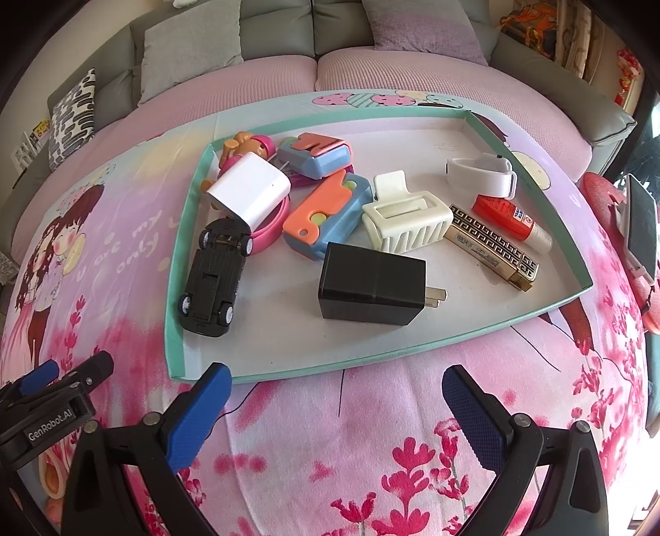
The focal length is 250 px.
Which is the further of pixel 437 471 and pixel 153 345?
pixel 153 345

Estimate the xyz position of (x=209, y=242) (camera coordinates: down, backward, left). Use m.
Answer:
(-0.031, -0.146, 0.080)

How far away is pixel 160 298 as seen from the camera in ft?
0.554

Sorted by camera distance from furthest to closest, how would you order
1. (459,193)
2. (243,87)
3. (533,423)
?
(243,87) → (459,193) → (533,423)

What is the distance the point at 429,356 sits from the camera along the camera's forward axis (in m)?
0.138

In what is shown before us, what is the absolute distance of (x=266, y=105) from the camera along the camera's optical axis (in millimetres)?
300

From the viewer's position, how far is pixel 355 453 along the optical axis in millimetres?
118

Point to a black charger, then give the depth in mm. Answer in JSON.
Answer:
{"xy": [371, 289], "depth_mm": 116}

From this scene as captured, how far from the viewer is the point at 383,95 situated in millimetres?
287

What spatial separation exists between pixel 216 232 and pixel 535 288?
0.752ft

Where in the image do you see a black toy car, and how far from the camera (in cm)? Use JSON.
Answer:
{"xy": [212, 280], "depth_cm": 13.8}

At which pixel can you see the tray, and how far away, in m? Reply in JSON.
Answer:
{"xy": [177, 280], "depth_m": 0.148}

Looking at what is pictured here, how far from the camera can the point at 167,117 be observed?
0.367 metres

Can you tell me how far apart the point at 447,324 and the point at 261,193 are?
14.2 centimetres

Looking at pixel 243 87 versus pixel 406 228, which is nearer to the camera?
pixel 406 228

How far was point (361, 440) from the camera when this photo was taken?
0.122 m

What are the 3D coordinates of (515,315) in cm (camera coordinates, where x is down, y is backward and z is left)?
(1.6, -14.1, -12.4)

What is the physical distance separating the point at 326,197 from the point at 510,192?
0.142 metres

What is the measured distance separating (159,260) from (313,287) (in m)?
0.147

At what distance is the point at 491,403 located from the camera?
0.072 m
